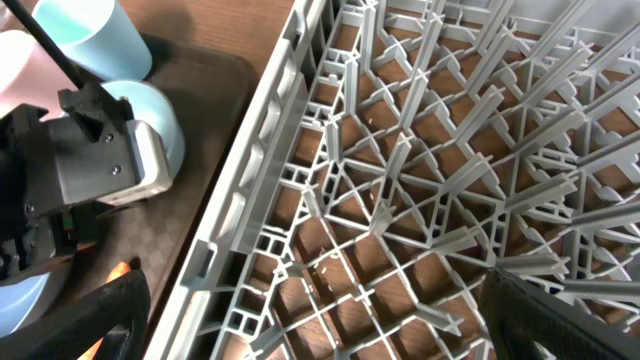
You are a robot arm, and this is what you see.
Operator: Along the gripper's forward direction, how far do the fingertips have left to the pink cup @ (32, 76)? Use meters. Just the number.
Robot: 0.205
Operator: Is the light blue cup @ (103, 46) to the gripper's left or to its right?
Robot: left
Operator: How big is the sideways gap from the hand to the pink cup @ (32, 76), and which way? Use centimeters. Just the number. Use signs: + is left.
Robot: 23.8
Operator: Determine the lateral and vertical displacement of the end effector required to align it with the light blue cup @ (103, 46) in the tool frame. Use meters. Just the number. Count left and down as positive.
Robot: (0.198, -0.059)
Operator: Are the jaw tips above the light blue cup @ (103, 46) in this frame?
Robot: no
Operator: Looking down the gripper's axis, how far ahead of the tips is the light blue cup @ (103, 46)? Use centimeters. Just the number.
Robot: 24.6
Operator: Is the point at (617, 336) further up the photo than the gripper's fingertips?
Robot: no
